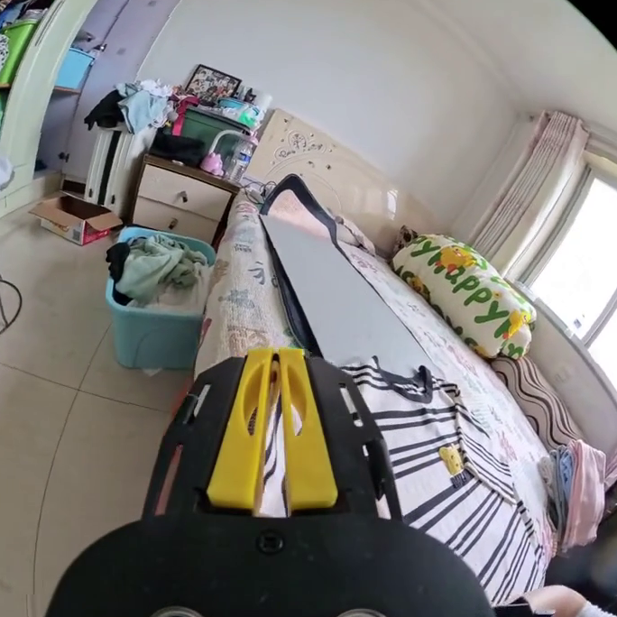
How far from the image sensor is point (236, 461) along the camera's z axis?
0.205ft

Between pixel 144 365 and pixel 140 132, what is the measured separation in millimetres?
1320

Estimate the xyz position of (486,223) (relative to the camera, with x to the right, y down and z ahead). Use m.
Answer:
(1.595, -0.797, 1.922)

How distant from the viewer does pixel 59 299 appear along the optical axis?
0.726 m

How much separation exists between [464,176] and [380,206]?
99.0 cm

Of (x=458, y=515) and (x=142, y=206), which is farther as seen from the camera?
(x=142, y=206)

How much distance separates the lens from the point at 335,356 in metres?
0.442

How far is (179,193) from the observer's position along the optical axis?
1.238 meters

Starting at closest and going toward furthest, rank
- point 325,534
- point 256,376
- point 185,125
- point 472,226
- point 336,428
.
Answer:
point 325,534 → point 336,428 → point 256,376 → point 185,125 → point 472,226

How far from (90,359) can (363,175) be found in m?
2.149

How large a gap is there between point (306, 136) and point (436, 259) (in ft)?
4.145

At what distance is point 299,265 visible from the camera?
30.19 inches

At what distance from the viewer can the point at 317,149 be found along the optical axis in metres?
1.740

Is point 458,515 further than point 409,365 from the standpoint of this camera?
No

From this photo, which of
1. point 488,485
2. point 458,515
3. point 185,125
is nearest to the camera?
point 458,515

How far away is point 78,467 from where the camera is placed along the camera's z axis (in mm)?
384

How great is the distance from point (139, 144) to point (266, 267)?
1.283 m

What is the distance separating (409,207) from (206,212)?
1.758m

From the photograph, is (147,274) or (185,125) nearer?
(147,274)

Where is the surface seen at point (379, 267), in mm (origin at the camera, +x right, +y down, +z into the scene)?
(449, -264, 1581)

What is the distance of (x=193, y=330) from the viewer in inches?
26.97

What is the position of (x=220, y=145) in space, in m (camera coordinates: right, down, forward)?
(-0.499, -1.008, 1.321)

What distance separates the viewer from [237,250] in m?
0.710
